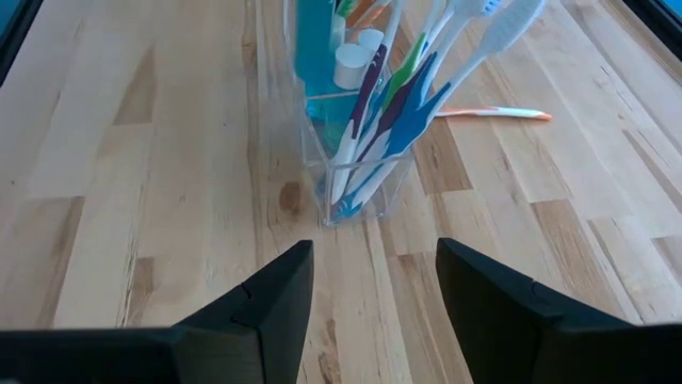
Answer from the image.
Input: What is the distance between the camera and point [644, 305]? (Unit: millimetres) No need to be exact. Number only.
Output: 250
Input: Point [282, 273] vs point [436, 130]: is the first one nearer the camera?
Output: Yep
Input: How far does point [393, 345] sit from point [179, 297]? (Unit: millimetres) No need to be exact. Number only.
Output: 145
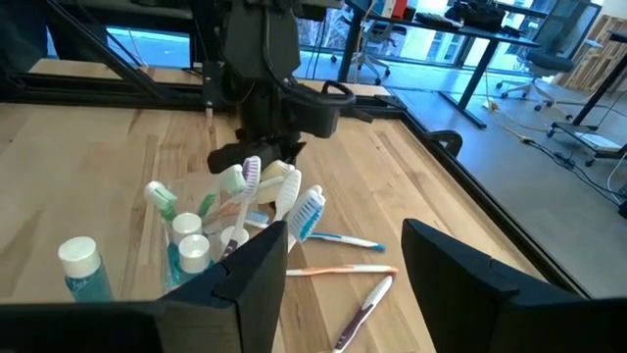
Input: What is the distance between the camera and point [212, 280]? (Unit: millimetres) No need to be exact. Number only.
Output: 64
Input: Point [436, 113] vs point [14, 112]: is the first one nearer the camera?
Output: Nope
Input: How far does point [212, 280] sit from point [268, 33]? (Unit: millimetres) No need to be exact. Number only.
Output: 271
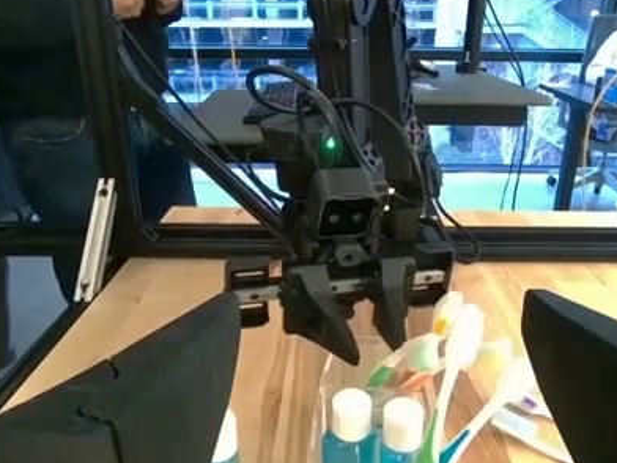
Input: What is the distance between the camera and point [561, 208]? (Unit: millimetres) No need to be exact. Number only.
Output: 2612
Input: Point [532, 282] vs point [332, 129]: is the first one nearer the camera?
Output: Nope
Input: How far does point [151, 421] sit from point [18, 370]? (Unit: millimetres) No need to be exact. Number only.
Output: 481
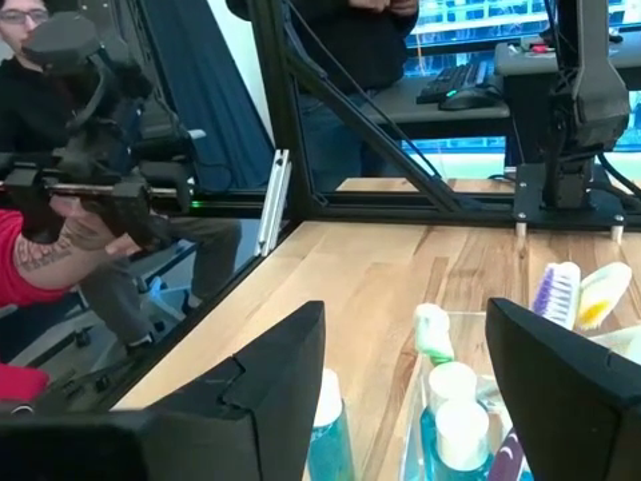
Input: What is the distance between the camera and point [287, 213]? (Unit: millimetres) No need to be exact. Number only.
Output: 636
Input: Point [190, 266] vs point [402, 123]: is the first one nearer the camera?
Output: Nope
Input: How far does point [588, 454] sit from point [190, 266]? (Unit: millimetres) No need to be exact. Number only.
Output: 2102
